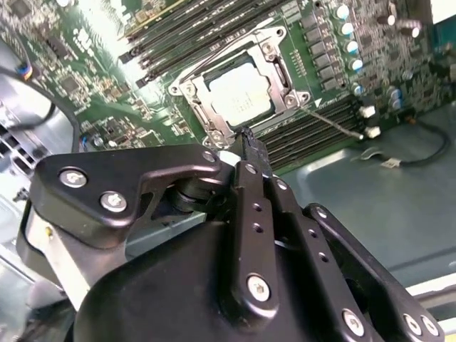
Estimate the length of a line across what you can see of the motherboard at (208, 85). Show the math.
Actual span: about 33.9 cm
Edges: (41, 85), (446, 85)
Span in the image = 446 - 41 = 405 px
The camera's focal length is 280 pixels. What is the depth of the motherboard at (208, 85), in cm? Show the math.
Distance = focal length * actual span / span in the image = 280 * 33.9 / 405 = 23.4 cm
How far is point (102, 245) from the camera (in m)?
0.073
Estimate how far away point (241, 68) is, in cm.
22.1
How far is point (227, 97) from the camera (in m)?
0.233
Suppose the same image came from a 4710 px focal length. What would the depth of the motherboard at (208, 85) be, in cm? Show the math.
Distance = focal length * actual span / span in the image = 4710 * 33.9 / 405 = 394.2 cm
